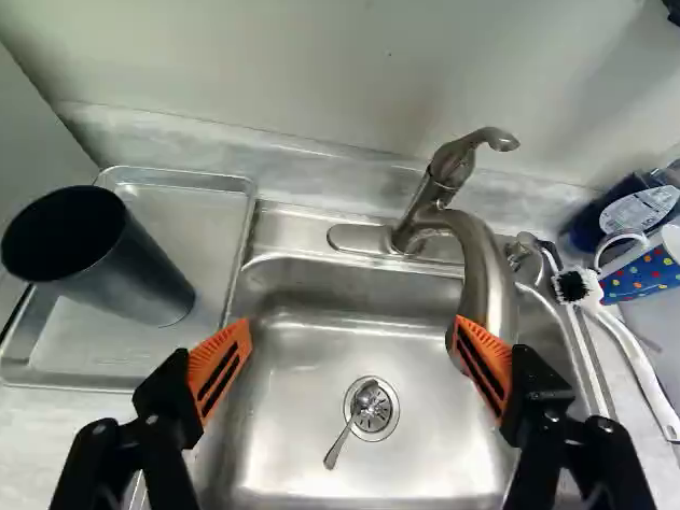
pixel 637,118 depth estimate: 0.33m
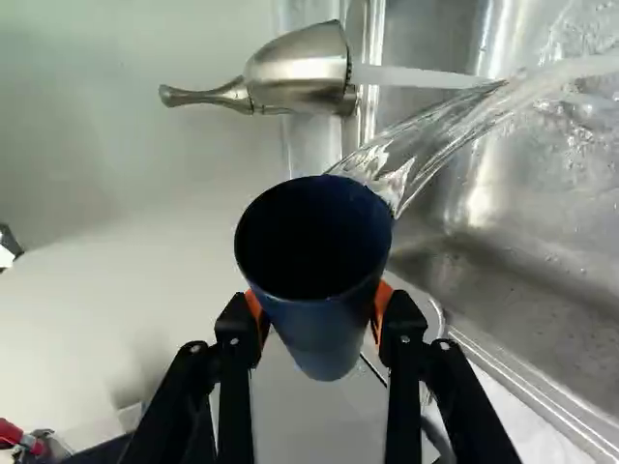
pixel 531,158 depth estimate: 0.36m
